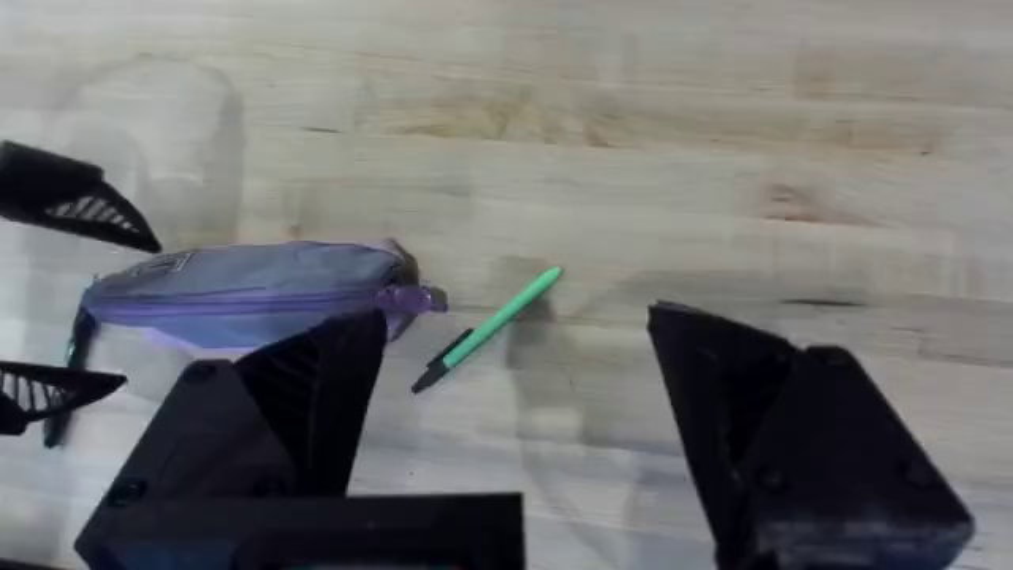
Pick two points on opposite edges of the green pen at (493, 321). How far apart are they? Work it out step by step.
Real size ≈ 14.5 cm
Edges: (412, 389), (558, 268)
Apparent size = √((558 - 412)² + (389 - 268)²) = 190 px
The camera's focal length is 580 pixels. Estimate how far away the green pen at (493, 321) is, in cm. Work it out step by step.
Distance = focal length · real size / apparent size = 580 · 14.5 / 190 = 44.3 cm
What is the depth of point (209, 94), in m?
0.486
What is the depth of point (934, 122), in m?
0.413
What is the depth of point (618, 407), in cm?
42.8
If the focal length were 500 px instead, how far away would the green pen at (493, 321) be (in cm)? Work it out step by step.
Distance = focal length · real size / apparent size = 500 · 14.5 / 190 = 38.2 cm
